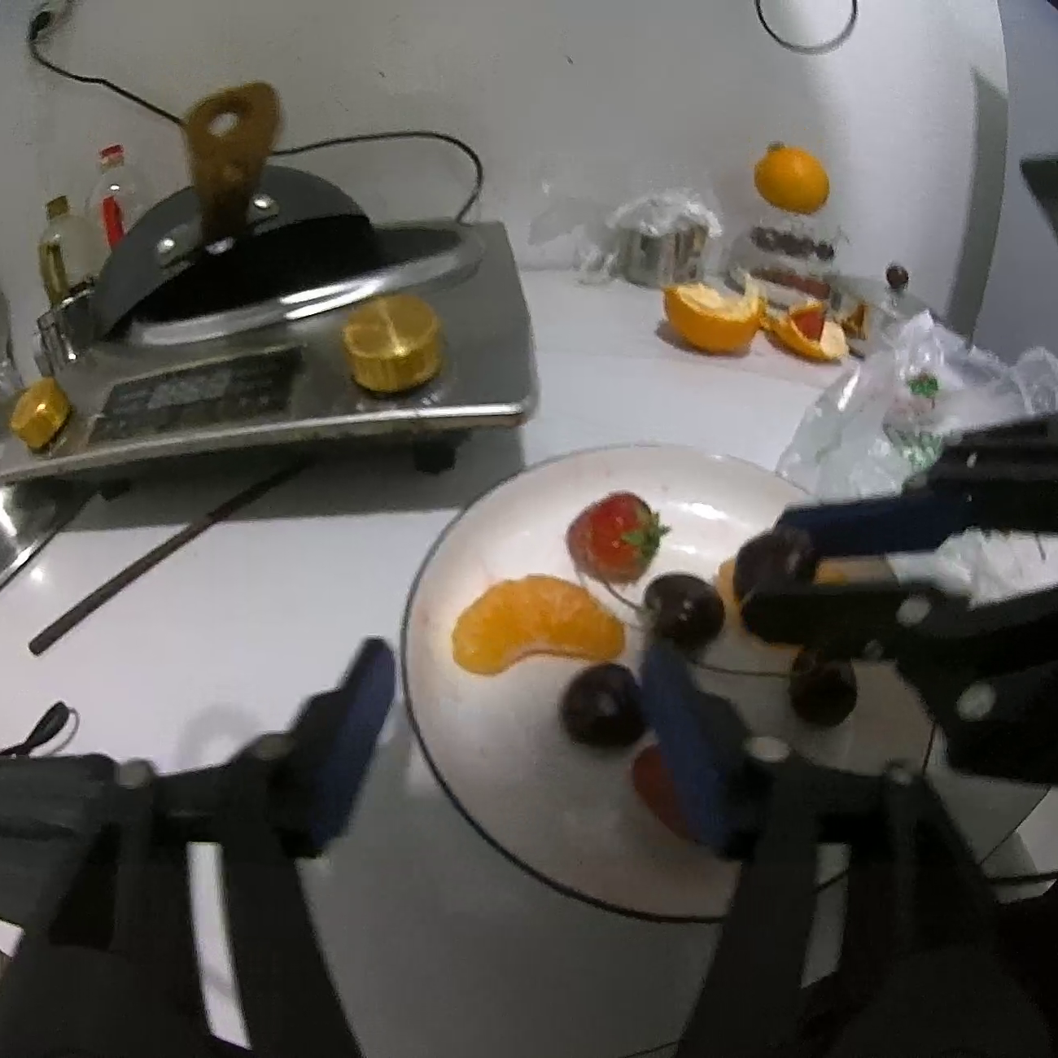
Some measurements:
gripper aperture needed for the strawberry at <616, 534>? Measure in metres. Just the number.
0.036
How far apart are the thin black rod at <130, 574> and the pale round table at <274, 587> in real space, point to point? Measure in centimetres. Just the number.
9.3
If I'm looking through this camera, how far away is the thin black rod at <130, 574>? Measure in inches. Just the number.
7.9
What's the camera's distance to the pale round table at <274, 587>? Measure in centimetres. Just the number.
20.0
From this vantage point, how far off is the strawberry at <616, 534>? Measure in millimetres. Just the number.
174
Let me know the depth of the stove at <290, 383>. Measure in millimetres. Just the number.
194
